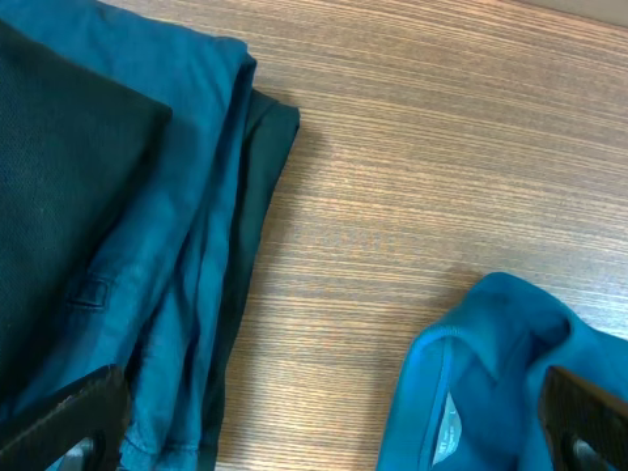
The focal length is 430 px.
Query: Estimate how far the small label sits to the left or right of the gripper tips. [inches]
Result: 2.9in right
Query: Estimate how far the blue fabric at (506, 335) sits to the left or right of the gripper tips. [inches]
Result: 4.1in right
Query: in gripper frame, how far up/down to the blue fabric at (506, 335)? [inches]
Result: 3.8in down
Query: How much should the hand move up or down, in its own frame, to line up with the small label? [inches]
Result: 6.0in down
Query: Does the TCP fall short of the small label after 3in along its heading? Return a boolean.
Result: True
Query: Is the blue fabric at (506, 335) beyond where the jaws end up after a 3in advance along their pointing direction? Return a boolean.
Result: True
